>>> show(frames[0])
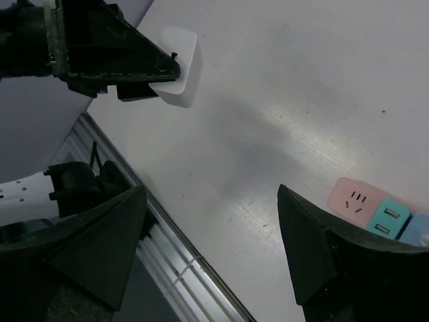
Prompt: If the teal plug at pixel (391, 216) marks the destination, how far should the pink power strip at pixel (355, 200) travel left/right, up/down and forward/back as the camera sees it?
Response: 0.2 in to the right, 0.2 in down, 2.3 in back.

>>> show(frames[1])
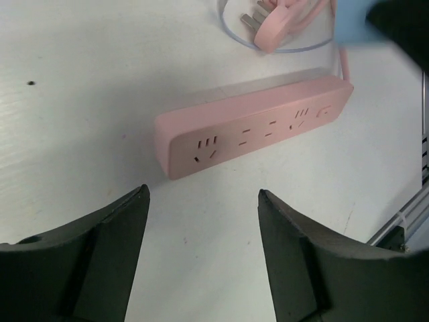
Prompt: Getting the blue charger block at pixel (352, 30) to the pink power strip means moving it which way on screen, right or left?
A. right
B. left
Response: B

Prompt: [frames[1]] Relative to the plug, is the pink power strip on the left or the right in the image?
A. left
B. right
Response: A

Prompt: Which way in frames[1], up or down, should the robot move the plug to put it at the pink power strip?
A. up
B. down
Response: B

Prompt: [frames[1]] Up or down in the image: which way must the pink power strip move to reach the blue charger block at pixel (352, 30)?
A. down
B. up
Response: B

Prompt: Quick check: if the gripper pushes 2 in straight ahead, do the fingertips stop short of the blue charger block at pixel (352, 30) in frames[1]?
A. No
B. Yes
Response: B

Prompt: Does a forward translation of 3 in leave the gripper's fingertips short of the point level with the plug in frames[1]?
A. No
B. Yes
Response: B

